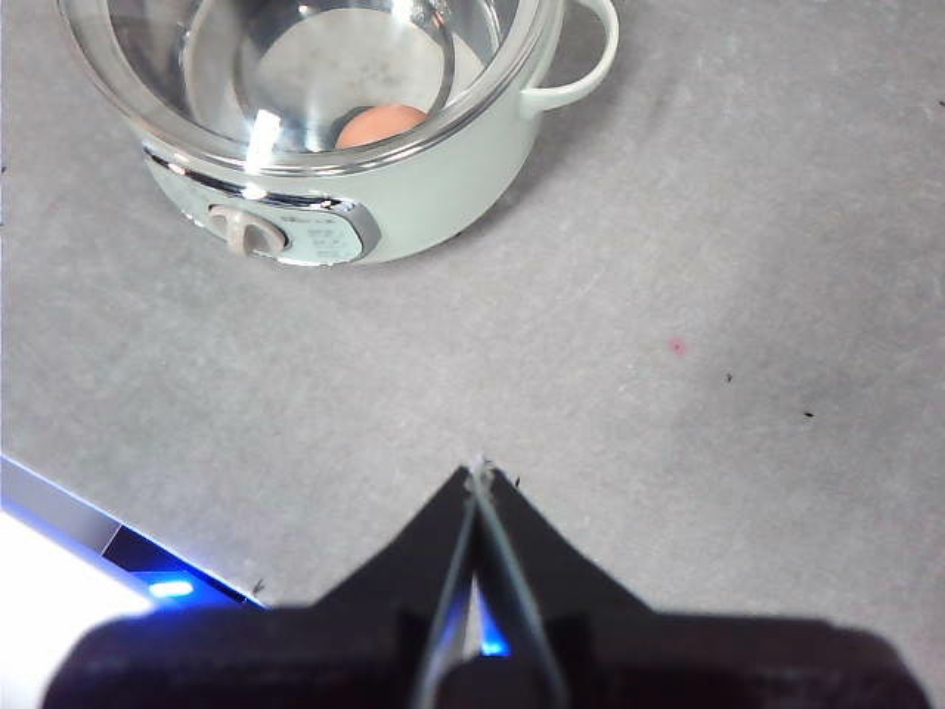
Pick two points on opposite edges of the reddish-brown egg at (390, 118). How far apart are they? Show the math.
Actual span ≈ 4.5 cm
Edge pixels: (341, 135), (419, 109)
Span in the image = √((419 - 341)² + (135 - 109)²) = 82 px
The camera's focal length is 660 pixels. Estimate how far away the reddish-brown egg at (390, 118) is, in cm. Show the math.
Depth = focal length × actual span / span in the image = 660 × 4.5 / 82 = 36.2 cm
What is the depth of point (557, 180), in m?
0.444
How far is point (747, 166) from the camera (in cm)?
44.8
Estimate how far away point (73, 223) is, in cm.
43.0
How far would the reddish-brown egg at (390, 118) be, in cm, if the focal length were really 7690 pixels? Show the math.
Depth = focal length × actual span / span in the image = 7690 × 4.5 / 82 = 422.0 cm
